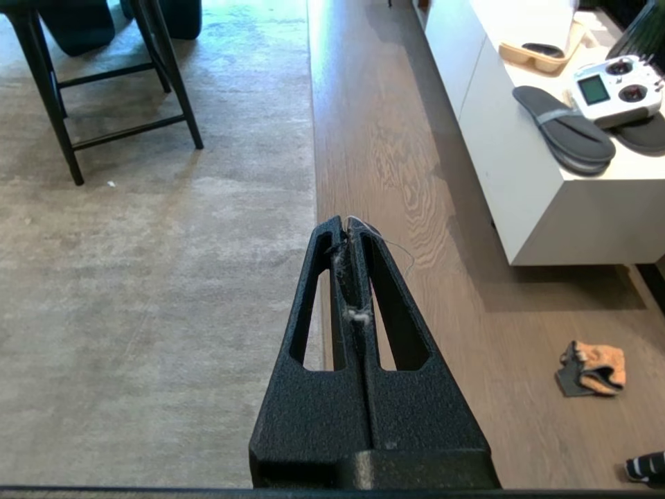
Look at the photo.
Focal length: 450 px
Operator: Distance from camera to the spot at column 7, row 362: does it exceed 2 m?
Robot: Nope.
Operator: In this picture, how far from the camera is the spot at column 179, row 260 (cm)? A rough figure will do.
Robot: Roughly 122 cm.
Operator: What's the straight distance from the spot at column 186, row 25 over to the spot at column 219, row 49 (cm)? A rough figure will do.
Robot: 16 cm or so.
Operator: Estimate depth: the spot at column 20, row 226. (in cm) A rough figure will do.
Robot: Looks like 126 cm.
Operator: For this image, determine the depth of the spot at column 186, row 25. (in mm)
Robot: About 1853 mm.
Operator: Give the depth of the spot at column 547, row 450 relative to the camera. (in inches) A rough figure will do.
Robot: It's about 39 in away.
